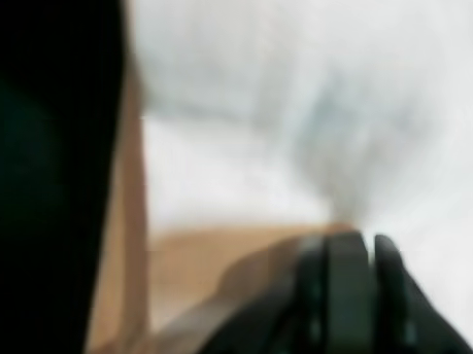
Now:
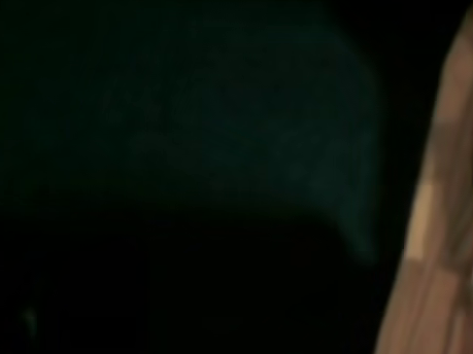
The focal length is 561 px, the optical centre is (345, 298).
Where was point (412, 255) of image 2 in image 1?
[103, 344]
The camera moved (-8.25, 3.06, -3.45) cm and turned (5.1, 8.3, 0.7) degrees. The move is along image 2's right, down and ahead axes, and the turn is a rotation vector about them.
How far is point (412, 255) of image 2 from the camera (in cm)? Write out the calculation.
Match in image 1: (103, 344)
Lens distortion: small
Without the rotation = (103, 344) rotated by (-5.1, -8.3, -0.7) degrees = (-3, 404)
Parallax in x = -3 - 412 = -415 px
Pixels from centre = -3 - 345 = -348 px
Depth = (focal length · move right - pixels from centre · move ahead) / parallax = (561 · (-8.25) - (-348) · (-3.45)) / (-415) = (-4628.25 - 1200.6) / (-415) = -5828.85 / (-415) = 14.0 cm
